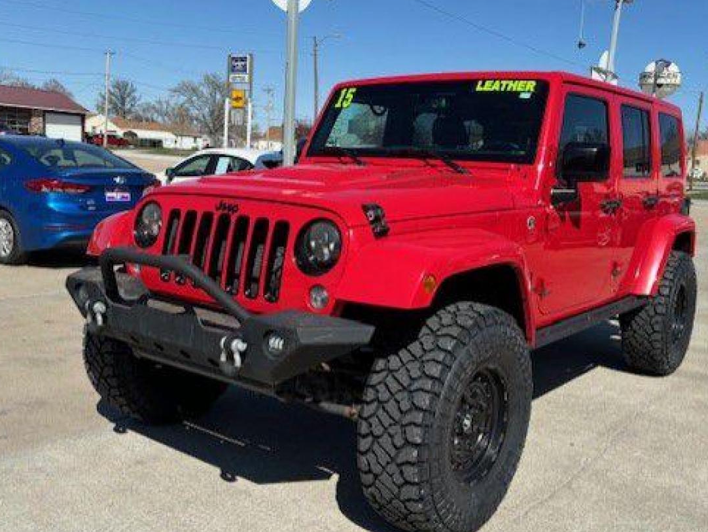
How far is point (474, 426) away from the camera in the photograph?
10.0ft

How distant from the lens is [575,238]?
4.00 meters

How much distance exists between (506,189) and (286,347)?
155cm

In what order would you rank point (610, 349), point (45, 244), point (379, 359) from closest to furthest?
point (379, 359) < point (610, 349) < point (45, 244)

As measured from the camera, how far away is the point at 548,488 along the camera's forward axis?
3.39 metres

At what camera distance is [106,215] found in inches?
323

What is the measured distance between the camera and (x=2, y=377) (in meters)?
4.59

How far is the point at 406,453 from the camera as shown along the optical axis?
2616 mm

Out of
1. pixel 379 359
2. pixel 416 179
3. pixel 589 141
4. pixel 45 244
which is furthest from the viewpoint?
pixel 45 244

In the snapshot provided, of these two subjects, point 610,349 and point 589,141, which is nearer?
point 589,141

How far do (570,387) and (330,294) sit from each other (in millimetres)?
2731

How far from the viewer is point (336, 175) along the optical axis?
11.6 ft

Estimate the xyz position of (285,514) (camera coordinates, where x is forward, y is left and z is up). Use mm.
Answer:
(3079, 275, -1002)

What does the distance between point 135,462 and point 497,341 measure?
1776 mm

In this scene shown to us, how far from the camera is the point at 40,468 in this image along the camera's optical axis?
341cm

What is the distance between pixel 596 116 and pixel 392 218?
198 cm

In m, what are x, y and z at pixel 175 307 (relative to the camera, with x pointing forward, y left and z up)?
(3.13, 0.73, -0.17)

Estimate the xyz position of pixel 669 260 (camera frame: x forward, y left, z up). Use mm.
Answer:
(5186, -2162, 36)

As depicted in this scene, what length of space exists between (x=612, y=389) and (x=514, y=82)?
86.0 inches

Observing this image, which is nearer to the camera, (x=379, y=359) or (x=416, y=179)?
(x=379, y=359)

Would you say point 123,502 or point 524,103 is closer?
point 123,502

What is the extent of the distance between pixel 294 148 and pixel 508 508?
373 centimetres

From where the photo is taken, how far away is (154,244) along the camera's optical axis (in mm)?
3328
